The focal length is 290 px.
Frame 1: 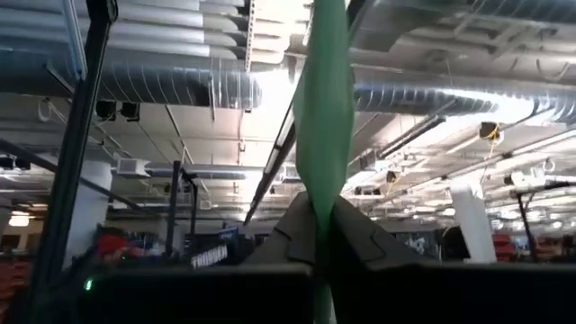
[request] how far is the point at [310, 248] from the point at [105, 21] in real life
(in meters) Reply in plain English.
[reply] Straight-line distance, the point at [105, 21] to the point at [310, 248]: 0.781 m.
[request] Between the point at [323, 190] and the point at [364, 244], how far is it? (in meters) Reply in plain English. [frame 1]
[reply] The vector from the point at [364, 244] to the point at [323, 190] has a length of 0.025 m.
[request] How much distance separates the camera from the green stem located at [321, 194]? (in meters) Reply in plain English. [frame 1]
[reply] In camera coordinates, the green stem located at [321, 194] has a depth of 0.089 m.
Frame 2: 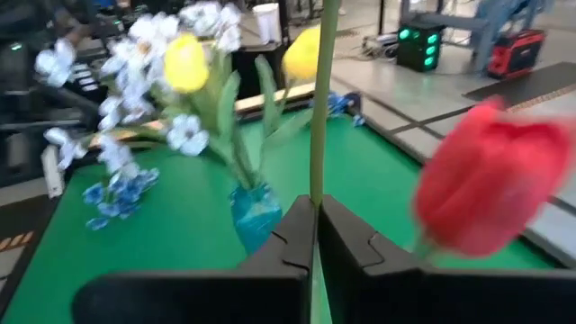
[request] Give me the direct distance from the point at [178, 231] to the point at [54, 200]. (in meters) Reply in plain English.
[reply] Measured in 3D, the distance from the point at [178, 231] to the point at [54, 200] is 0.340 m.
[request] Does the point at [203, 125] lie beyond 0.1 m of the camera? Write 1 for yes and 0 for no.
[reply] 1
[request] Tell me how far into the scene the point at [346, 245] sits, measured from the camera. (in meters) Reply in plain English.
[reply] Along the camera's viewing axis, the point at [346, 245] is 0.071 m out.
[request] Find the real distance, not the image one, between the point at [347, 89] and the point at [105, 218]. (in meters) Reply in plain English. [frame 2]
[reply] The 3D distance between the point at [347, 89] and the point at [105, 218] comes to 2.937 m.
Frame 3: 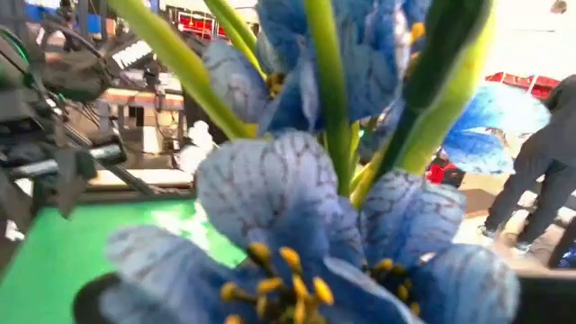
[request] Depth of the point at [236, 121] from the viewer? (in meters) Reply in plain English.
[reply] The depth of the point at [236, 121] is 0.092 m.
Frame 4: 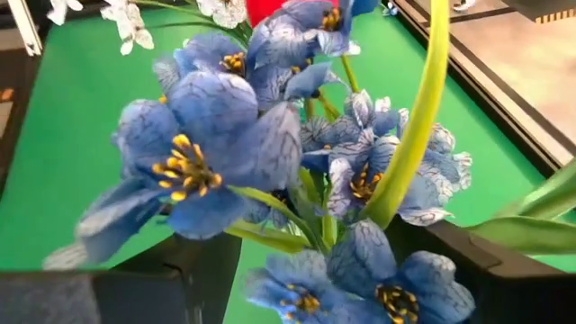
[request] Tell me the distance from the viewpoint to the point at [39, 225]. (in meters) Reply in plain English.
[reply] The point at [39, 225] appears at a camera distance of 0.373 m.
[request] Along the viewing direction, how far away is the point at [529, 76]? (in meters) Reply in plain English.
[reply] The camera sees the point at [529, 76] at a depth of 1.770 m.
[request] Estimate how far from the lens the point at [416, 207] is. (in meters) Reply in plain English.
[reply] From the lens, the point at [416, 207] is about 0.088 m away.
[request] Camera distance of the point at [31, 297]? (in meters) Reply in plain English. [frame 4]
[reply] The point at [31, 297] is at a depth of 0.035 m.
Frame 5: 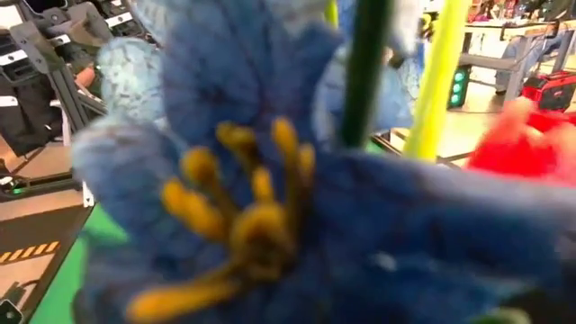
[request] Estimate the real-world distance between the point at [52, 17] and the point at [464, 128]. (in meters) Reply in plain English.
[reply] The straight-line distance between the point at [52, 17] and the point at [464, 128] is 3.199 m.
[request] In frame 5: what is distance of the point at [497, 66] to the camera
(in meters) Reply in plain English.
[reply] The point at [497, 66] sits 2.939 m from the camera.
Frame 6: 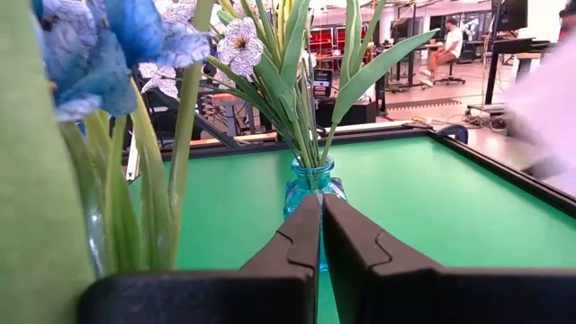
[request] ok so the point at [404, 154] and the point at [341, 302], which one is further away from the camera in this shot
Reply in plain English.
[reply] In this photo, of the point at [404, 154] and the point at [341, 302], the more distant one is the point at [404, 154].
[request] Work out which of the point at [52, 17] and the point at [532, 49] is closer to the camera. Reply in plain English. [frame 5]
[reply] Of the point at [532, 49] and the point at [52, 17], the one nearer the lens is the point at [52, 17].
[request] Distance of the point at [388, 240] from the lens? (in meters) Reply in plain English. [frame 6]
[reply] Along the camera's viewing axis, the point at [388, 240] is 0.069 m out.
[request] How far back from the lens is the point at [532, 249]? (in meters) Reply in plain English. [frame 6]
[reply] The distance from the camera to the point at [532, 249] comes out to 0.338 m.
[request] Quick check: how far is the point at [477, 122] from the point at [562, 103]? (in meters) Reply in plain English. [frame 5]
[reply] Straight-line distance, the point at [477, 122] to the point at [562, 103]: 0.784 m.
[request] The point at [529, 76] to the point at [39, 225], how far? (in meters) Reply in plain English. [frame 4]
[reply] The distance of the point at [529, 76] from the point at [39, 225] is about 2.361 m.
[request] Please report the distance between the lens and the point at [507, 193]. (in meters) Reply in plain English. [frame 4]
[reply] The point at [507, 193] has a depth from the camera of 0.398 m.
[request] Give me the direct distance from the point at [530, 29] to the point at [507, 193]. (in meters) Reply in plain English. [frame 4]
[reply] The vector from the point at [530, 29] to the point at [507, 193] has a length of 2.380 m.
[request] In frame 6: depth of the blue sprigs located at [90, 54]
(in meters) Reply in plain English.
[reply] The blue sprigs located at [90, 54] have a depth from the camera of 0.071 m.
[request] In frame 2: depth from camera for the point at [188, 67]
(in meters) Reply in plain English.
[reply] The z-distance from the camera to the point at [188, 67] is 0.221 m.
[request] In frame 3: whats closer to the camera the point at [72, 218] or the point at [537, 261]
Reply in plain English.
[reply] Weighing the point at [72, 218] against the point at [537, 261] for camera distance, the nearer is the point at [72, 218].
